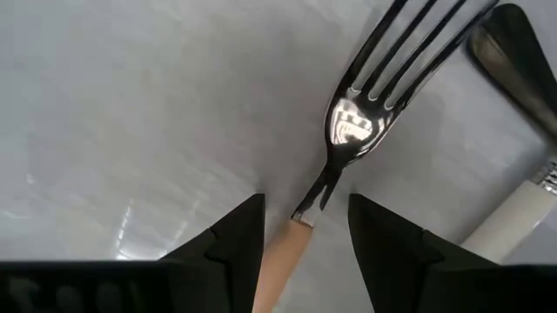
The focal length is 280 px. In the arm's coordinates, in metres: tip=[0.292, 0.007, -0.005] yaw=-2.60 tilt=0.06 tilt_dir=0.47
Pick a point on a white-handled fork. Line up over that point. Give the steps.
White-handled fork: pixel (513, 216)
Where the gripper would land: (309, 205)
Gap right in the image ~ 0.080 m
Gap up in the image ~ -0.004 m
Image right, in the arm's axes = (cos(yaw), sin(yaw)) = (cos(-2.60), sin(-2.60)) = (-0.857, -0.516)
Image up, in the arm's axes = (-sin(yaw), cos(yaw)) = (0.516, -0.857)
Move = gap right * image right + gap up * image up = 0.080 * (-0.857, -0.516) + (-0.004) * (0.516, -0.857) = (-0.071, -0.038) m
Target = tip + move = (0.292, 0.007) + (-0.071, -0.038) = (0.221, -0.031) m
Distance to move = sqrt((-0.071)**2 + (-0.038)**2) = 0.081 m
Lined up before moving (within 0.02 m)? 0.081 >= 0.02, so no
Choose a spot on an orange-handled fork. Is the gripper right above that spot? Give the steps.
Orange-handled fork: pixel (343, 143)
Where the gripper would land: (309, 205)
Gap right in the image ~ 0.010 m
Gap up in the image ~ 0.025 m
Image right, in the arm's axes = (cos(yaw), sin(yaw)) = (cos(-2.60), sin(-2.60)) = (-0.857, -0.516)
Image up, in the arm's axes = (-sin(yaw), cos(yaw)) = (0.516, -0.857)
Move = gap right * image right + gap up * image up = 0.010 * (-0.857, -0.516) + 0.025 * (0.516, -0.857) = (0.004, -0.027) m
Target = tip + move = (0.292, 0.007) + (0.004, -0.027) = (0.296, -0.020) m
Distance to move = sqrt(0.004**2 + (-0.027)**2) = 0.027 m
Lined up (within 0.02 m)? 0.027 >= 0.02, so no
